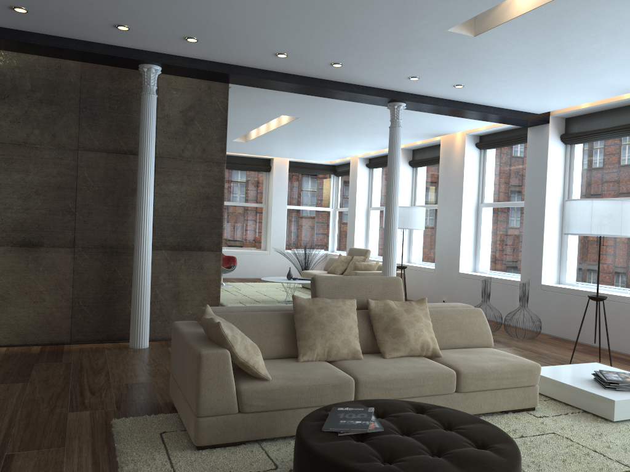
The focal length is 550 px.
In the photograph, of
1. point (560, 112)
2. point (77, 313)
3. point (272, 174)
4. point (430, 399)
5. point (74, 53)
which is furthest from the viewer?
point (272, 174)

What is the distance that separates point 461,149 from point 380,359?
616cm

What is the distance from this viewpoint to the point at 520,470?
238 centimetres

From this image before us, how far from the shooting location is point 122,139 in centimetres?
575

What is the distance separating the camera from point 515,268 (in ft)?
27.7

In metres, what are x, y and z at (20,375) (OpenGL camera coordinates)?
(-2.40, -1.14, -4.45)

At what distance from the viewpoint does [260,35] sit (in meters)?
4.85

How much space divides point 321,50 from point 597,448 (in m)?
3.94

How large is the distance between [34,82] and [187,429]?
3.99 metres

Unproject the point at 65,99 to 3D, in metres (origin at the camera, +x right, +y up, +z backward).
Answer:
(-2.53, 1.38, -5.53)

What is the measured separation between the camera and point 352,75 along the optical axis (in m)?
5.98

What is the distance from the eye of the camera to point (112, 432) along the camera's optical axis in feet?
11.0

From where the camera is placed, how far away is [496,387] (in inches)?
153

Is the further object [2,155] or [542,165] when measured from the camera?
[542,165]

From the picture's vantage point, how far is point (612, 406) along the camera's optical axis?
3.88 m

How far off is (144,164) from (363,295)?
9.03 ft

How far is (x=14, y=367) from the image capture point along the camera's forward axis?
4679mm

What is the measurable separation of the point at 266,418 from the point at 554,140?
6.10 metres

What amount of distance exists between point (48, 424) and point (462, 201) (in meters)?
7.30

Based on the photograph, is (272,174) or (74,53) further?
(272,174)

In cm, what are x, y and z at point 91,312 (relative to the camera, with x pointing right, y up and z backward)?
(-232, -80, -568)

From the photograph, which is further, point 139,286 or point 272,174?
point 272,174

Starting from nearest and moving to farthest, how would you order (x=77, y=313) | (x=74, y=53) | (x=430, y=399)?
(x=430, y=399) < (x=74, y=53) < (x=77, y=313)
